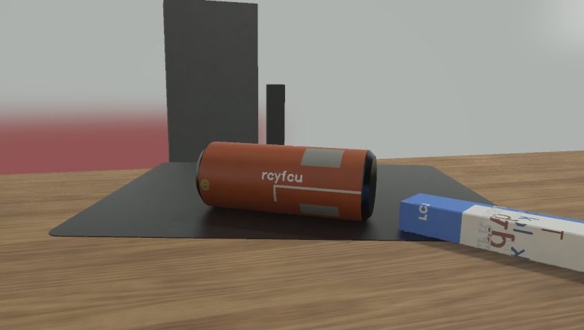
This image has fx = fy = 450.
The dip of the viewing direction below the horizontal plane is 10°.
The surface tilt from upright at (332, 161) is 47°.
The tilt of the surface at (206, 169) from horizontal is 71°.
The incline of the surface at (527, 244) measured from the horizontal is 90°.
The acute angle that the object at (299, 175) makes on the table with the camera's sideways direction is 17°.
